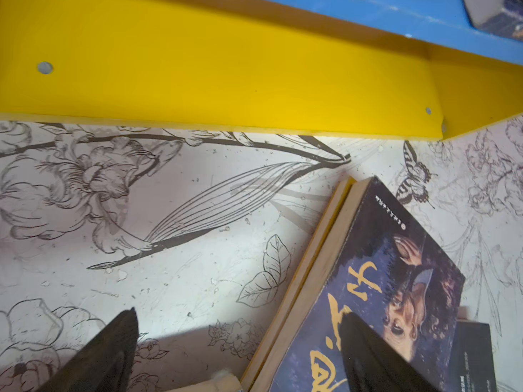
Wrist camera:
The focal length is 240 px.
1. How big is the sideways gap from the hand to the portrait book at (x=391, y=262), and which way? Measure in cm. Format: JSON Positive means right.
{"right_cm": 14.0}
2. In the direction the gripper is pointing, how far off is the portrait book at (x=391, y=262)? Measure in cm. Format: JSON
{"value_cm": 10.1}
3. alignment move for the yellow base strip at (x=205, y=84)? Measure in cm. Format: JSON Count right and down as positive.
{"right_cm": -2.7, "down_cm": -6.9}
